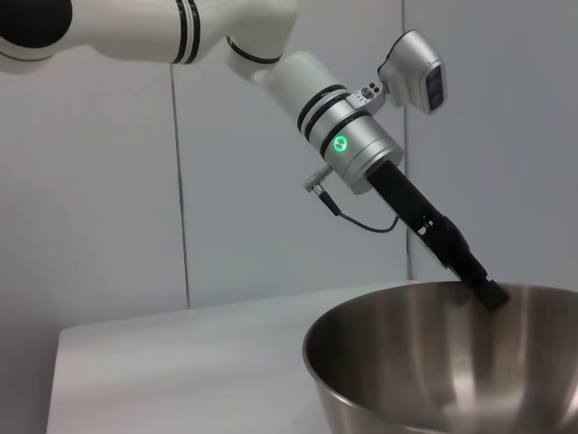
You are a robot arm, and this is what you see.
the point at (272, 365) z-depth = 24.1 inches
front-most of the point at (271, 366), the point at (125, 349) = the point at (271, 366)
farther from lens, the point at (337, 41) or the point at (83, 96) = the point at (337, 41)
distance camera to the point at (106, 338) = 29.6 inches
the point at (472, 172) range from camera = 33.0 inches
